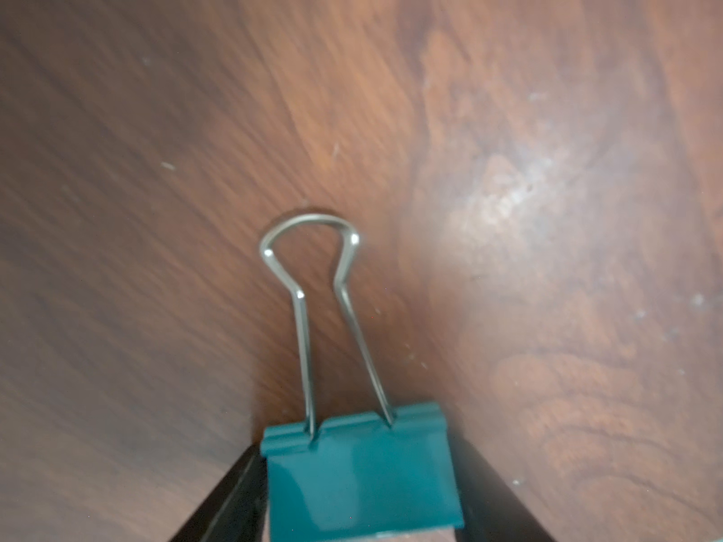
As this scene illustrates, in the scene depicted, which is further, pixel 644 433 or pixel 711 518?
pixel 711 518

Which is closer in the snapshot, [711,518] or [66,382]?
[66,382]

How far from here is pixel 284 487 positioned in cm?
7.9

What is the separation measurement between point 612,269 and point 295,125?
7.9 centimetres

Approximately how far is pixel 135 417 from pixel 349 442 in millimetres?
66

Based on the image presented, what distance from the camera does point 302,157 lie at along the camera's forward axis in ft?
0.204

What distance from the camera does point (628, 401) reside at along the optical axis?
3.60 inches

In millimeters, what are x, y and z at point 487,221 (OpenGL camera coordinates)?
(28, 10, -68)

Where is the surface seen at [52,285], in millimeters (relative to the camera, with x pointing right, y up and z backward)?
(-74, -3, -73)

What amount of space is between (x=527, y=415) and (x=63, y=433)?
0.144 metres

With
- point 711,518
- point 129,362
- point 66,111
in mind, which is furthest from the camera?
point 711,518

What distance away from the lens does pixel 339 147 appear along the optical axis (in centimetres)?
6.2

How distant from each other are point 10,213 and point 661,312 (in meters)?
0.156

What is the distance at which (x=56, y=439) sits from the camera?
94 mm

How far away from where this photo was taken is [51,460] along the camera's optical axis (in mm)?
98

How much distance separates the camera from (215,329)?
0.079 meters

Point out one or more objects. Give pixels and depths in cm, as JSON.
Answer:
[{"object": "red-brown wooden tabletop", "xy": [121, 187], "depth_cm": 6.4}, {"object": "teal folded-metal binder clip", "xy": [360, 474], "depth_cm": 7.8}]

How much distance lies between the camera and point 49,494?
10.6cm
